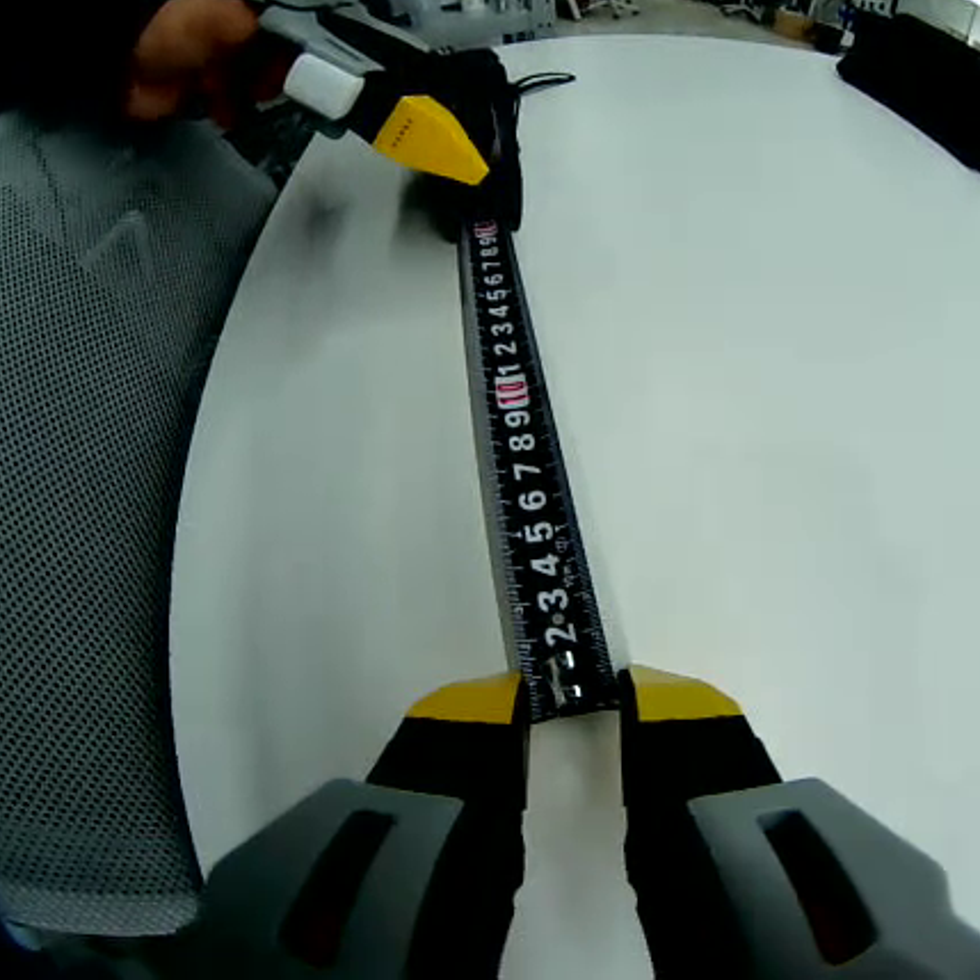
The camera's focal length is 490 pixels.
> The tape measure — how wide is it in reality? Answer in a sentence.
My estimate is 25 millimetres.
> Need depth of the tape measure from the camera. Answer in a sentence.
The depth is 126 millimetres.
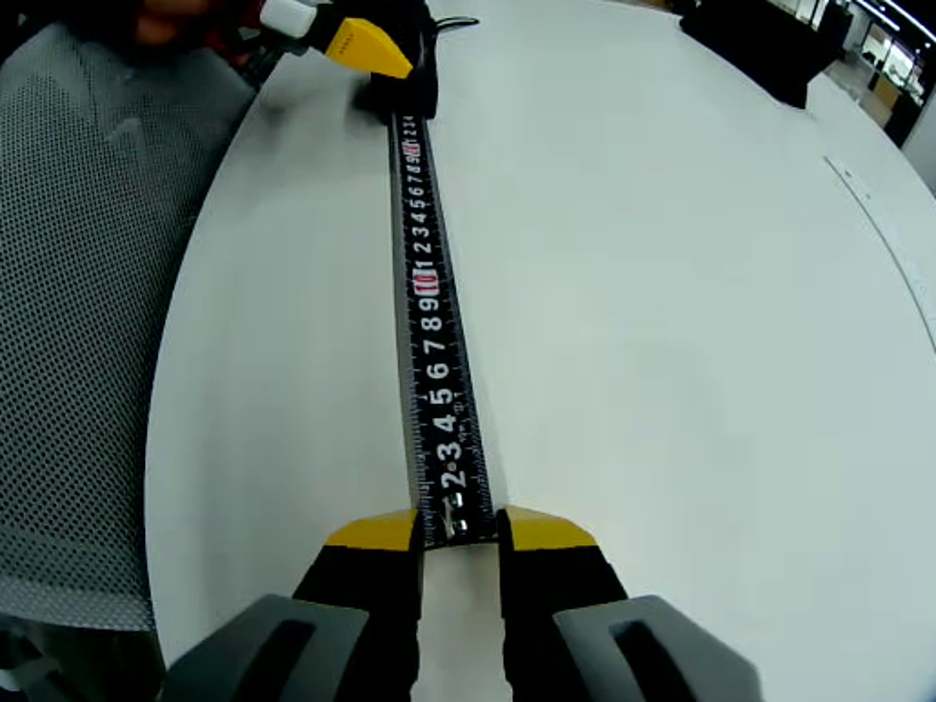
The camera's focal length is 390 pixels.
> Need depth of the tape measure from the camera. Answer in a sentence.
The depth is 121 millimetres.
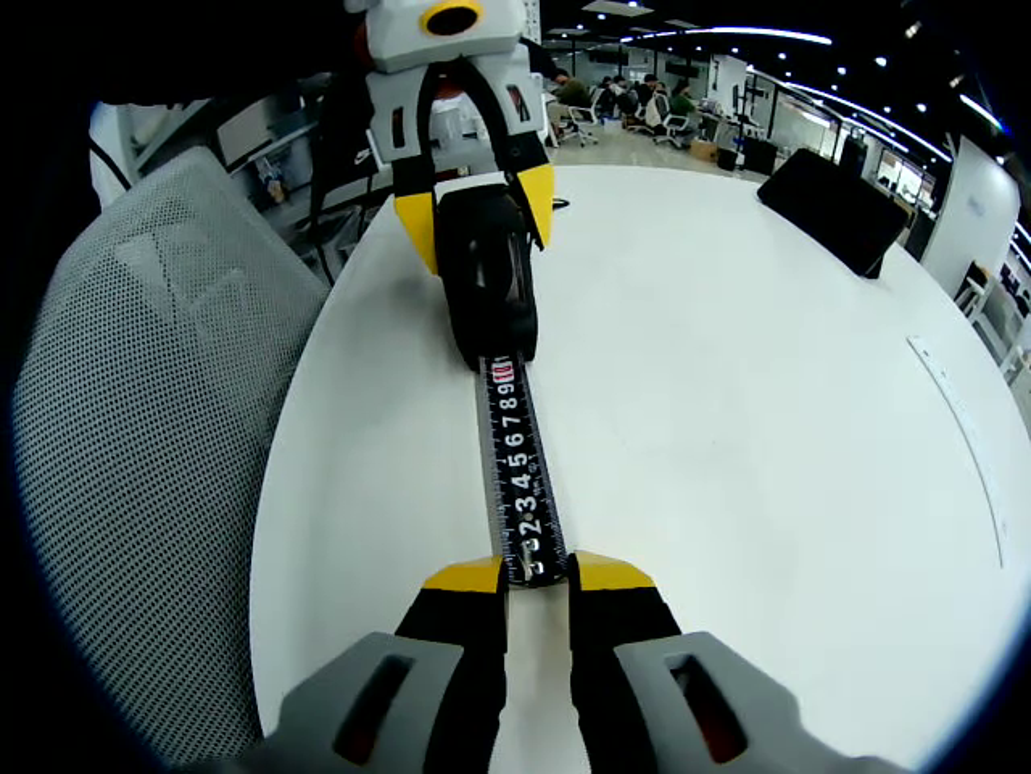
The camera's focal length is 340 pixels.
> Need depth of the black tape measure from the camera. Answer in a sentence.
The depth is 127 millimetres.
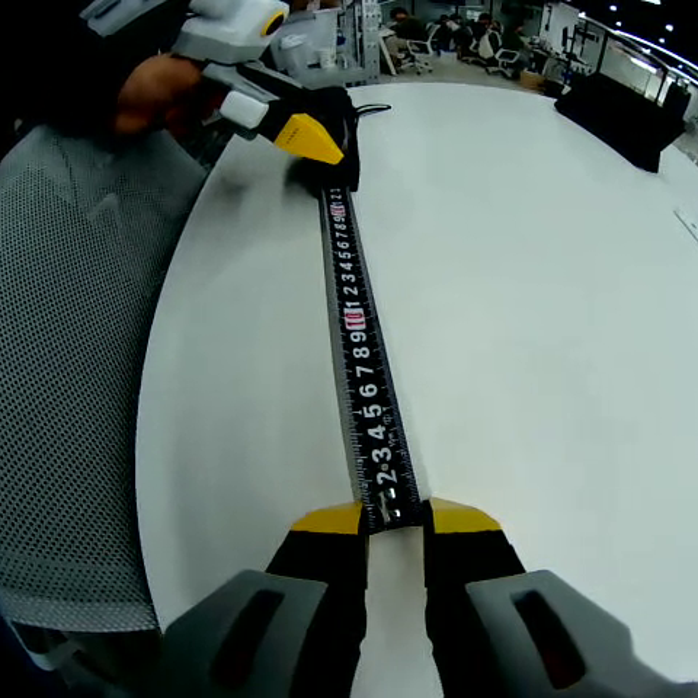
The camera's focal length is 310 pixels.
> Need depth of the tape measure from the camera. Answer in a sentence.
The depth is 129 millimetres.
